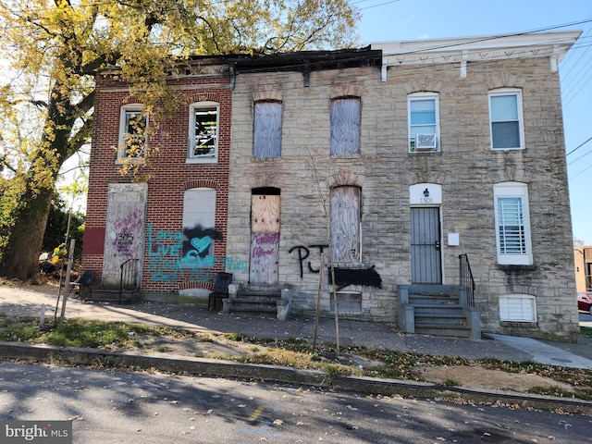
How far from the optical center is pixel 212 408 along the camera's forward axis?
4.43 metres

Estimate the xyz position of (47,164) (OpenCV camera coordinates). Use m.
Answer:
(-8.55, -1.99, 12.77)

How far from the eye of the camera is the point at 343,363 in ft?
20.3

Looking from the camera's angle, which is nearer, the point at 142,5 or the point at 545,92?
the point at 545,92

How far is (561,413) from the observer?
16.3ft

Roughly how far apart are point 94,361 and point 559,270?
11.1 m

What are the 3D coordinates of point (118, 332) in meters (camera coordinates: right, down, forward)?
(-3.39, 2.12, 7.10)

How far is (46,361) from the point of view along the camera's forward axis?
618cm

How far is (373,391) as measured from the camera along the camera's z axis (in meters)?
5.38

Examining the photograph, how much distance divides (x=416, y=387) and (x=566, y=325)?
698 centimetres

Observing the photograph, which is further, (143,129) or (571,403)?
(143,129)

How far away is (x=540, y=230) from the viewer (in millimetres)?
10172

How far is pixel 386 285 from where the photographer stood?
1046 centimetres

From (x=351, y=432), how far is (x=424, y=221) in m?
7.89

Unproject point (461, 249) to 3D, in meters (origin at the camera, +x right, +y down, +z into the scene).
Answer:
(4.63, 0.76, 10.39)

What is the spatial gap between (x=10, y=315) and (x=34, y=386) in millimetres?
4555

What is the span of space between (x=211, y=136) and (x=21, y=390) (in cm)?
894

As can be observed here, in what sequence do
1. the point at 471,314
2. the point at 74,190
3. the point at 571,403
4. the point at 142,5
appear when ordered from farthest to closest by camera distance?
the point at 74,190 > the point at 142,5 > the point at 471,314 > the point at 571,403

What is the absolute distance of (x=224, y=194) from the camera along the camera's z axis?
1153 cm

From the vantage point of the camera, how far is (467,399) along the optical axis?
518 centimetres

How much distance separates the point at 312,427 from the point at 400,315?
242 inches

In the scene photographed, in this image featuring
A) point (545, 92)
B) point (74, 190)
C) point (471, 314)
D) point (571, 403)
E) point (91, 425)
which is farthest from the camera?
point (74, 190)

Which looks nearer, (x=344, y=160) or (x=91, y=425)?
(x=91, y=425)
